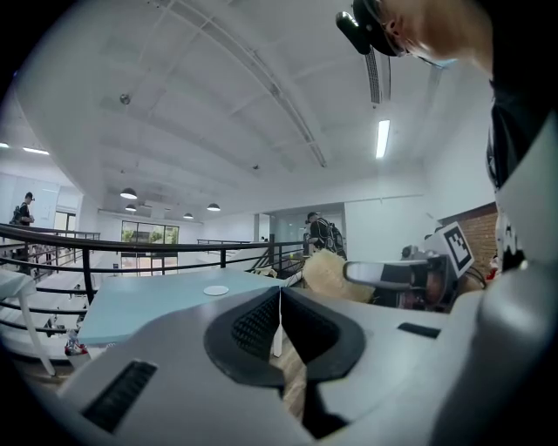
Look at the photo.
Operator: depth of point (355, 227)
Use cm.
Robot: The depth is 352.5 cm.
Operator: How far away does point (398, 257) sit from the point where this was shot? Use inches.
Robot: Maybe 111.6 in.
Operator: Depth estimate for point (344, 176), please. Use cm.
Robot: Approximately 372.1 cm.
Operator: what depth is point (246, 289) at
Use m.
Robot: About 0.830 m from the camera.
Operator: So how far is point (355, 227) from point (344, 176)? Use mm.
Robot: Roughly 1608 mm.
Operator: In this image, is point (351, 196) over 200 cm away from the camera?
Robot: yes
